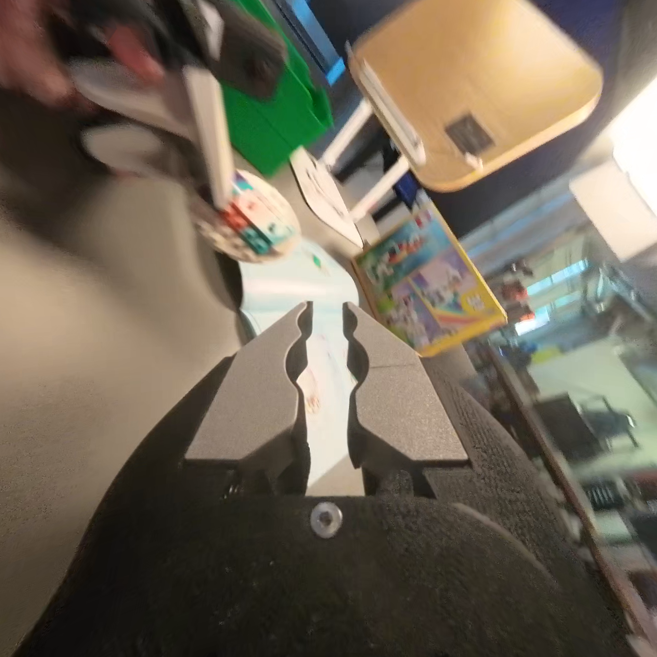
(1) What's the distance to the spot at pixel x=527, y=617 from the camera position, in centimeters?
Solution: 4.0
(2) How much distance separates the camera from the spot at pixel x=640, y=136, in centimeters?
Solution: 42.5
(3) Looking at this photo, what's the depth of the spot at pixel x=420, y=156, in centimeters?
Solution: 39.3
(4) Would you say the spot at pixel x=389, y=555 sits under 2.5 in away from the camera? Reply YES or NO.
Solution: YES
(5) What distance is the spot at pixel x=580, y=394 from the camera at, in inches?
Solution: 190.3
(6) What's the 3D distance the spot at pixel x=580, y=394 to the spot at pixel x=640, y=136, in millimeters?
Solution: 6086
